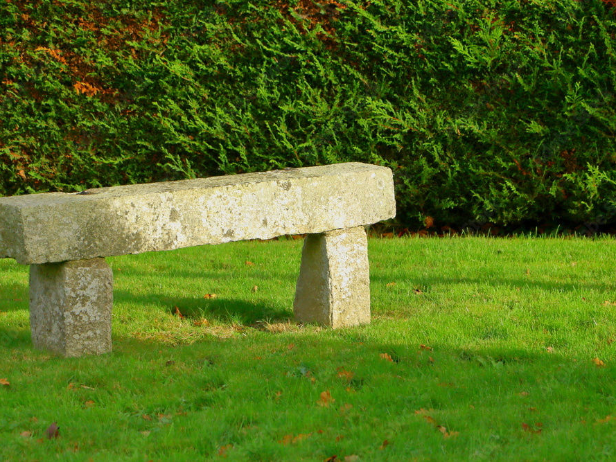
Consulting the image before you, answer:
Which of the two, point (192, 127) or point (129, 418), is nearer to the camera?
point (129, 418)

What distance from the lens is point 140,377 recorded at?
372 inches

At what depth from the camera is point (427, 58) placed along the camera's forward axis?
18450 mm

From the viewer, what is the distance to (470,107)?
1855cm

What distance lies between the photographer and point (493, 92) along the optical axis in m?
18.6

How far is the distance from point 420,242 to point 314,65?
2.56 m

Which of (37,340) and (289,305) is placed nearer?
(37,340)

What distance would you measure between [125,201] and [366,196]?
2454 millimetres

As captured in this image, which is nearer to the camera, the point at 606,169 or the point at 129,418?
the point at 129,418

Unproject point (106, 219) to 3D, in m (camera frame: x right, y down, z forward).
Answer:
(-1.30, -0.07, 10.05)

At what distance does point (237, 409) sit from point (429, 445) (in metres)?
1.35

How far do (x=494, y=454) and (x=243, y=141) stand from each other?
12116 millimetres

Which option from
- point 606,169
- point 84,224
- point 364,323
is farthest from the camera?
point 606,169

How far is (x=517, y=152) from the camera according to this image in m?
18.2

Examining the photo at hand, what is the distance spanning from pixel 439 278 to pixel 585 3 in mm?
4740

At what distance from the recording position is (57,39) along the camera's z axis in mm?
19708

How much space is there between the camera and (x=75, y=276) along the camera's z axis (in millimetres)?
10089

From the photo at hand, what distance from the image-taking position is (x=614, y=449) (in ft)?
23.3

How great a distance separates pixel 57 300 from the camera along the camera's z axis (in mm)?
10174

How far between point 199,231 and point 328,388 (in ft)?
6.94

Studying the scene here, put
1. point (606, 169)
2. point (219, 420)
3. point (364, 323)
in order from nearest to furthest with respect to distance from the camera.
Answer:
point (219, 420)
point (364, 323)
point (606, 169)

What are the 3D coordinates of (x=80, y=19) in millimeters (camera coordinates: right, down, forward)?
(-2877, -2676, 19663)

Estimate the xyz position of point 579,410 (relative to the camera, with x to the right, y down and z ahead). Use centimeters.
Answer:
(140, 92, 803)
